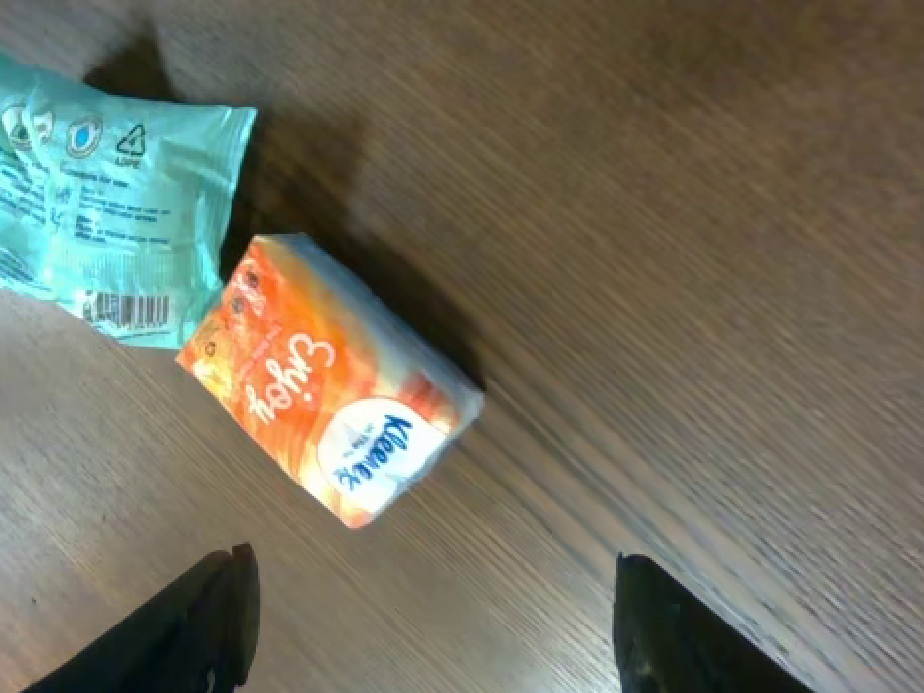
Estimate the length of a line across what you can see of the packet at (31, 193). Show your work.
Real size ≈ 6.3 cm
Endpoints: (3, 286), (67, 79)
Apparent size = √((67 - 3)² + (286 - 79)²) = 217 px
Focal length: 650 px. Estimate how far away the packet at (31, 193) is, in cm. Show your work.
Distance = focal length × real size / apparent size = 650 × 6.3 / 217 = 18.9 cm
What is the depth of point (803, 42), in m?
0.141
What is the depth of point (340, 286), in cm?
17.7
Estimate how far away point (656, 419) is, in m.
0.171
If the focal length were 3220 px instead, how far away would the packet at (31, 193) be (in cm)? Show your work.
Distance = focal length × real size / apparent size = 3220 × 6.3 / 217 = 93.5 cm
